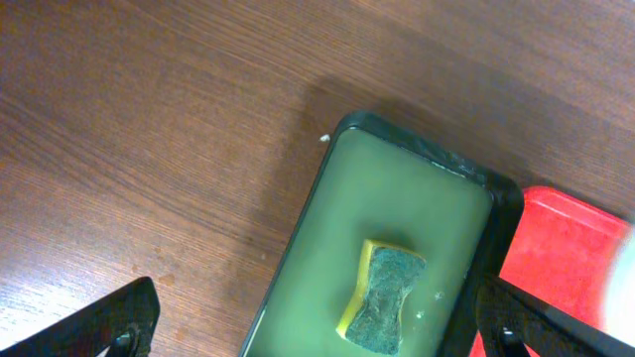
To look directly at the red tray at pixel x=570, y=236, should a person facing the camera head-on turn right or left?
Left.
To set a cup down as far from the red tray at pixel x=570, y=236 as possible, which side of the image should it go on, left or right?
Left.
